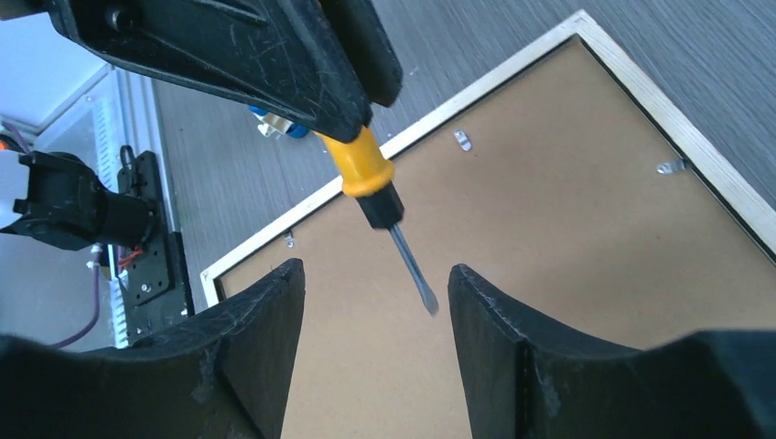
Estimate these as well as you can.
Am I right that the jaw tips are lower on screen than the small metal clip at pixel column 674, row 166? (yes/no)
Yes

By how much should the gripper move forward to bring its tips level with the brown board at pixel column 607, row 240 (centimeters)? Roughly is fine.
Approximately 9 cm

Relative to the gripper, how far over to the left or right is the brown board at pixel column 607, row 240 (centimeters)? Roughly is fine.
16 cm right

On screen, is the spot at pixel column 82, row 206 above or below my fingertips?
Above

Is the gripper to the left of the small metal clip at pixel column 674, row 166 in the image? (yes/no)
Yes

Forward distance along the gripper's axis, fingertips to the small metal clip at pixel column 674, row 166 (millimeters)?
Approximately 119 mm

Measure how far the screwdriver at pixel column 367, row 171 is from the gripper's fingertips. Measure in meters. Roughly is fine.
Approximately 0.04 m

